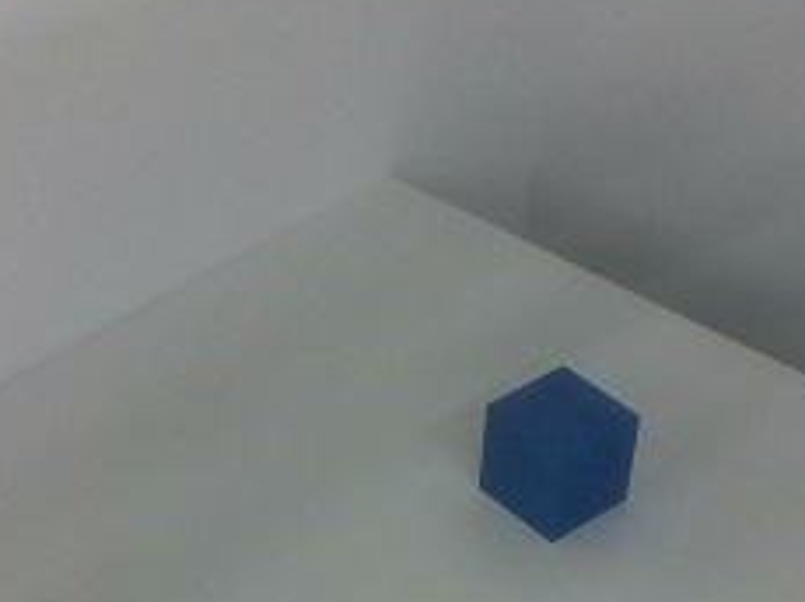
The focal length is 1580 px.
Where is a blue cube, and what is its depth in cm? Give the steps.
Pixel: (561, 428)
Opposite edges: (494, 400), (620, 499)
Size in the image = √((620 - 494)² + (499 - 400)²) = 160 px
True size ≈ 7.5 cm
Depth = focal length · true size / size in the image = 1580 · 7.5 / 160 = 74.1 cm
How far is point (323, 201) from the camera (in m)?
0.922
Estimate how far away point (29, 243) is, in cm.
76.8
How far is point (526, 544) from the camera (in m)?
0.718
